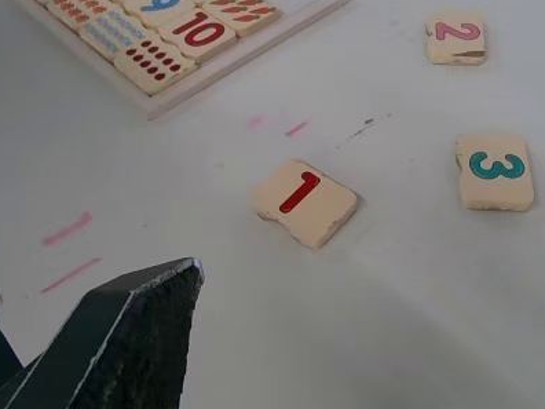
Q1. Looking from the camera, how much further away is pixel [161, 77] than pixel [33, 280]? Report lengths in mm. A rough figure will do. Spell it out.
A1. fifty-eight millimetres

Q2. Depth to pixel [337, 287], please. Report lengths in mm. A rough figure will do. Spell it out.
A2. one hundred eighty-three millimetres

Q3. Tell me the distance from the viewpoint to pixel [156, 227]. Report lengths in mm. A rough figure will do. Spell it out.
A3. two hundred twelve millimetres

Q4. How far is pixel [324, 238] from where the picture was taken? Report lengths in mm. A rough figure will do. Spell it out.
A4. one hundred ninety-six millimetres

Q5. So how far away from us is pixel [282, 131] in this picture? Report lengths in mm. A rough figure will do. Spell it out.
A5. two hundred thirty-seven millimetres

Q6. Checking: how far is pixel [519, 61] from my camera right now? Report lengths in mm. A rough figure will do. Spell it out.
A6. two hundred forty-four millimetres

